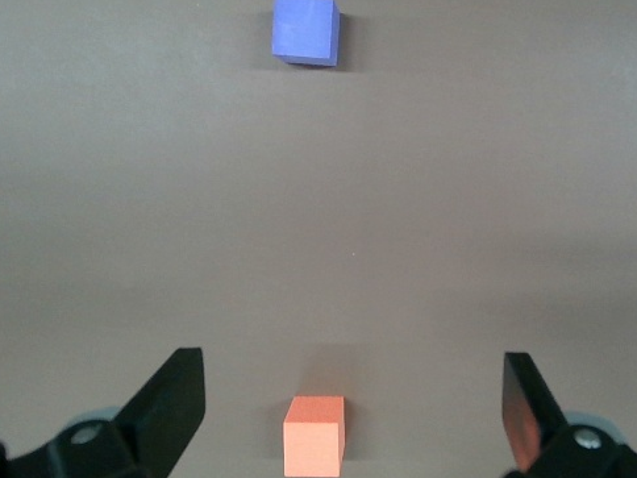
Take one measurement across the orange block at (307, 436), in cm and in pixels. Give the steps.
True size ~ 6.9 cm
Edge pixels: (283, 436), (345, 436)
Size in the image = 345 - 283 = 62 px
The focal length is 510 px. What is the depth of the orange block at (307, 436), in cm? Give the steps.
Depth = focal length * true size / size in the image = 510 * 6.9 / 62 = 56.8 cm
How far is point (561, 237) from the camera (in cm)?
59.1
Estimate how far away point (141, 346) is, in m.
0.606
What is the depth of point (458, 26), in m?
0.570
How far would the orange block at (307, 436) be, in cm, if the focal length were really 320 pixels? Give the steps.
Depth = focal length * true size / size in the image = 320 * 6.9 / 62 = 35.6 cm
